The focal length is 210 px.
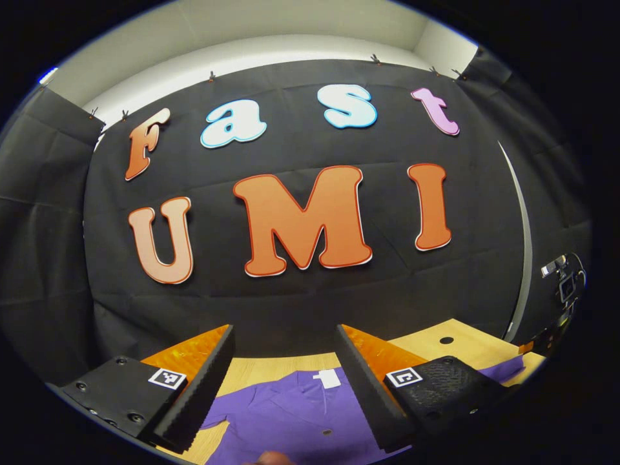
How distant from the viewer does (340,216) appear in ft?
1.959

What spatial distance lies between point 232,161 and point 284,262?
1.315 feet

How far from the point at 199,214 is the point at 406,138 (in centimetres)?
76.1

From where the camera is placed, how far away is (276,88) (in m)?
0.583

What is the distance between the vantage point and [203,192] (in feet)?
1.942

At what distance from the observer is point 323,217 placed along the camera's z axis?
596 mm

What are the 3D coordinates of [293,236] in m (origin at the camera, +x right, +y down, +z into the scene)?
(-0.047, 0.014, 0.597)

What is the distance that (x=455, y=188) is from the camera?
0.614m

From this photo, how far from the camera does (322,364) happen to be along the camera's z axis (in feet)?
1.922

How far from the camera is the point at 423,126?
1.963 feet

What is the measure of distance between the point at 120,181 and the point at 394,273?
1170 millimetres

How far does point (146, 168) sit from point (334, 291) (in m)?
0.882

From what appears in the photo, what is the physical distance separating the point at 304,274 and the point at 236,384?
485mm

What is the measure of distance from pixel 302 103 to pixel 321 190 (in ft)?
1.230

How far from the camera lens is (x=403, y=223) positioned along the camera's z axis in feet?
1.992

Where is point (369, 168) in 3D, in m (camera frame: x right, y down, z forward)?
(0.187, -0.221, 0.595)

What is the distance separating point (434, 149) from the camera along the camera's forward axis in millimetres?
604

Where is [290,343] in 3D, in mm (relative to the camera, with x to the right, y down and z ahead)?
(-58, 453, 645)
